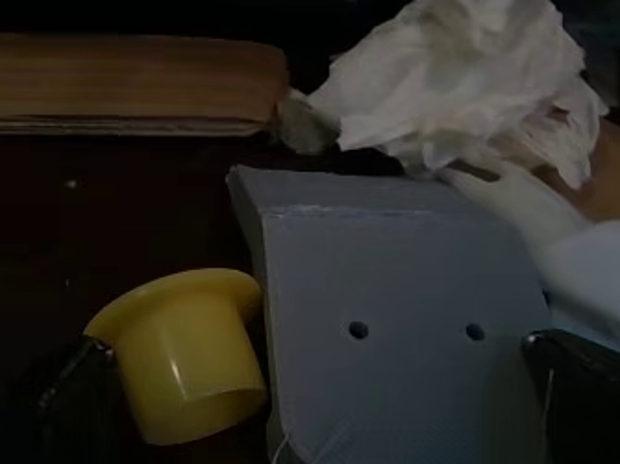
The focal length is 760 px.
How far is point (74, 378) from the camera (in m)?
0.09
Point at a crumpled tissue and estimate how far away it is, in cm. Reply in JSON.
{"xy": [459, 78], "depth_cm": 16.1}
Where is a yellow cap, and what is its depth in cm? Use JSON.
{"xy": [182, 355], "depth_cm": 11.0}
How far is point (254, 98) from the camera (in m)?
0.19
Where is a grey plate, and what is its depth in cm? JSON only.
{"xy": [393, 337], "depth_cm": 11.5}
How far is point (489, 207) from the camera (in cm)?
14.8
